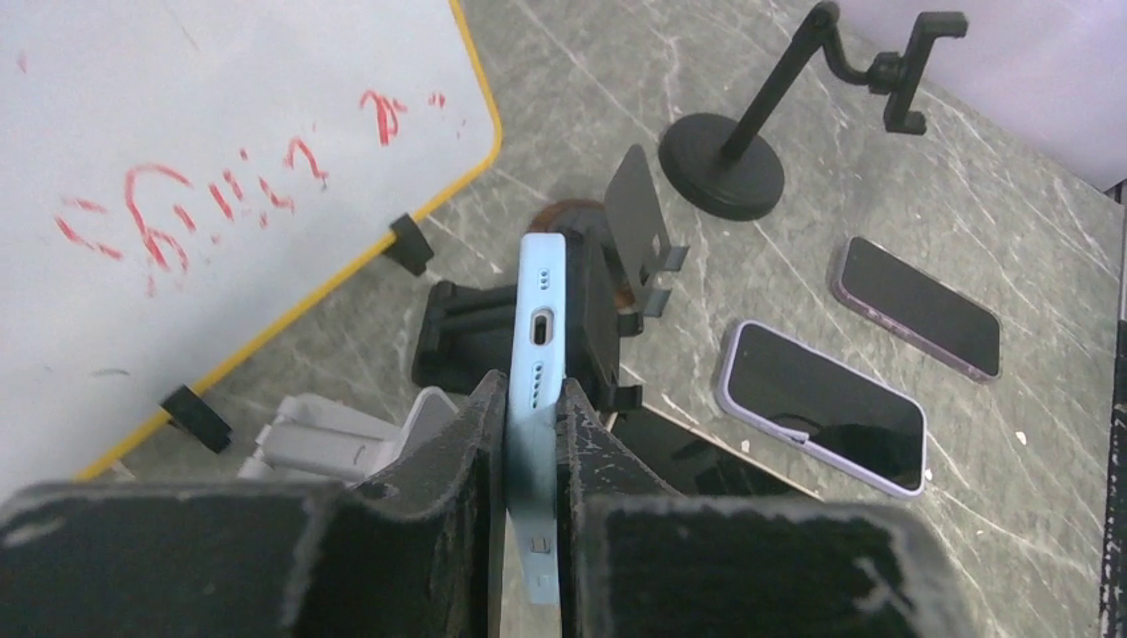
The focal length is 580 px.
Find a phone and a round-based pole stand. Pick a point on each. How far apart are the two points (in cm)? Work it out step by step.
Phone: pixel (881, 289), depth ≈ 46.1 cm
Round-based pole stand: pixel (730, 185), depth ≈ 47.0 cm
Offset across the image ≈ 14.8 cm
Depth offset = 47.0 - 46.1 = 0.9 cm
Straight-line distance = √(offset across the image² + depth offset²) = √(14.8² + 0.9²) = 14.8 cm
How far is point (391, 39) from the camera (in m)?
0.32
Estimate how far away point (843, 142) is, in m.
0.57
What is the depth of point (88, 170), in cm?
23.0
